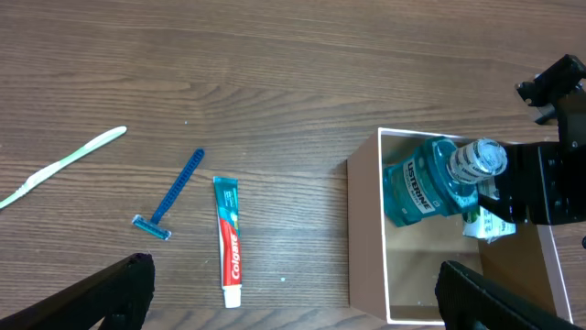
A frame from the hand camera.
I need the distance between the fingertips and the toothpaste tube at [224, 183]. Use cm. Answer: approximately 27.4 cm
Side offset from my fingertips to the pale green toothbrush in cm? Answer: left: 22.4 cm
Which direction and how far sideways to align the fingertips with the blue razor in cm? Answer: left: 16.3 cm
What is the current distance between the fingertips and the container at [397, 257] in cm? Answer: approximately 31.9 cm
What is the projected distance from the fingertips to the pale green toothbrush along the approach direction in cm? Answer: approximately 27.0 cm
How far ahead of the fingertips is the blue razor, measured along the gripper's pointing direction in cm? Answer: approximately 19.9 cm
